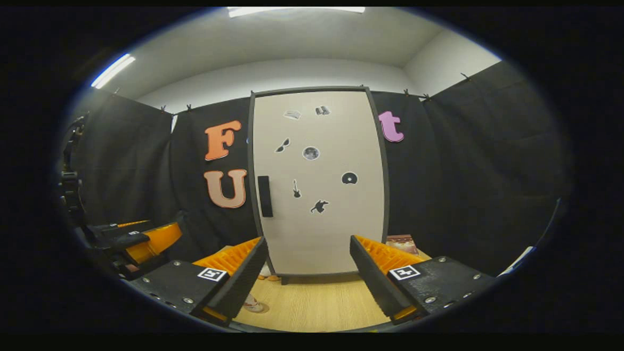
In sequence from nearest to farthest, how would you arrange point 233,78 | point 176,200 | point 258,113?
point 258,113 < point 176,200 < point 233,78

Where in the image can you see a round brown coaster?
[258,308]

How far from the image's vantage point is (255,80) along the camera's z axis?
1416 millimetres

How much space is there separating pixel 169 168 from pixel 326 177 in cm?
103.0

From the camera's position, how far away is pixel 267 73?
56.71 inches

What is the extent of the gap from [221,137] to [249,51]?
1.314 meters

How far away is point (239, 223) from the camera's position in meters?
0.867

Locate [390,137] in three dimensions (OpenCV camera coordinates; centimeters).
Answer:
(49.5, -27.0, 95.6)

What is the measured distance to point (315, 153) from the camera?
41.4cm

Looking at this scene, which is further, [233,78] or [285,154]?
[233,78]

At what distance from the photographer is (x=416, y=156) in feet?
3.130

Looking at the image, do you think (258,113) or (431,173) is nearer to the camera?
(258,113)

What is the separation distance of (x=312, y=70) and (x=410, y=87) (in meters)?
1.291

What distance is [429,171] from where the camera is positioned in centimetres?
95.2

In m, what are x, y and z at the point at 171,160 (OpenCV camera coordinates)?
(-0.909, -0.112, 0.816)

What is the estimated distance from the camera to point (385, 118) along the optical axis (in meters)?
0.959

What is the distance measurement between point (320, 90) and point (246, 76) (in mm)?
1521

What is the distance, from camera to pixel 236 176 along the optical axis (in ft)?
2.799
